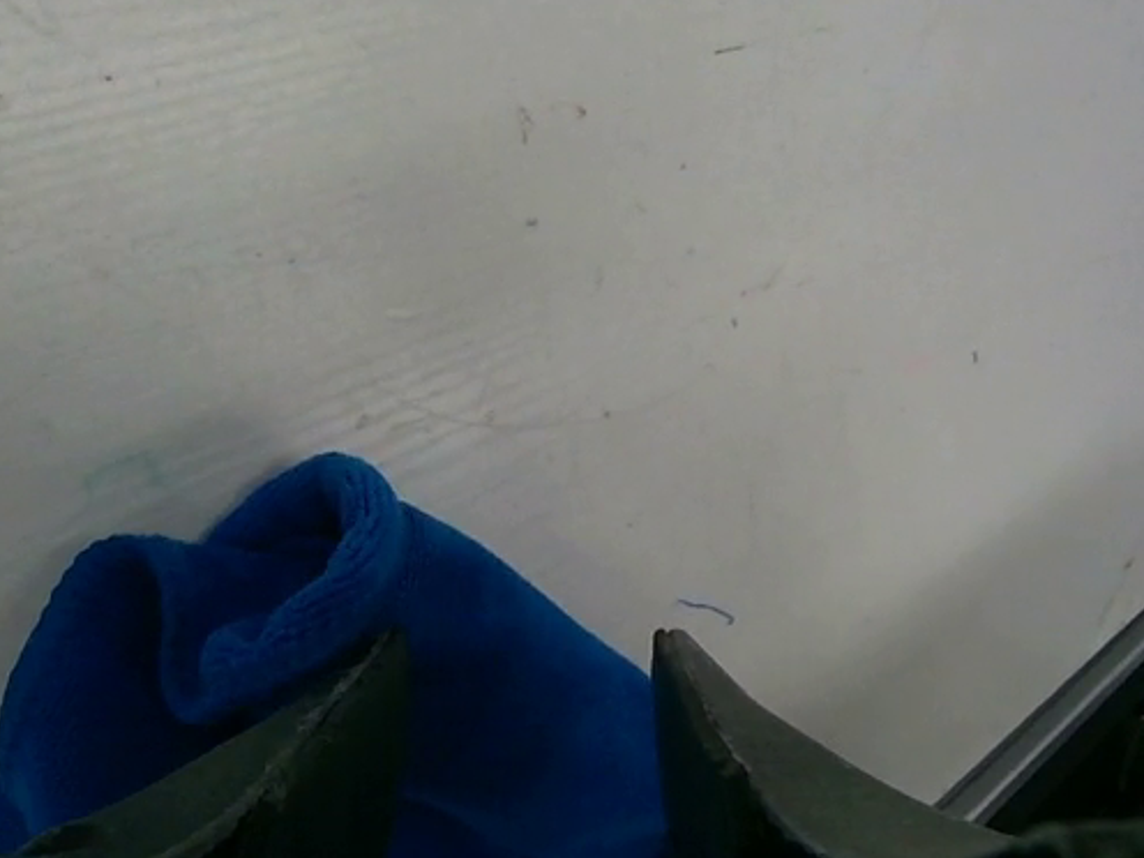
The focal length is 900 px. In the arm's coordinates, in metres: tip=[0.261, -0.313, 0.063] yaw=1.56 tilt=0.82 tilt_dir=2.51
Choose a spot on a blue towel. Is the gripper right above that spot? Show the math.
Blue towel: at (529, 854)
Going straight down, the gripper lands at: (461, 595)
Gap right in the image: about 0.018 m
Gap up in the image: about -0.065 m
Image right, in the arm's axes = (cos(yaw), sin(yaw)) = (cos(1.56), sin(1.56)) = (0.011, 1.000)
Image up, in the arm's axes = (-sin(yaw), cos(yaw)) = (-1.000, 0.011)
Move = gap right * image right + gap up * image up = 0.018 * (0.011, 1.000) + (-0.065) * (-1.000, 0.011) = (0.065, 0.017) m
New position = tip + move = (0.261, -0.313) + (0.065, 0.017) = (0.326, -0.296) m
Distance to move = sqrt(0.065^2 + 0.017^2) = 0.067 m
Lined up (within 0.02 m)? 0.067 >= 0.02, so no
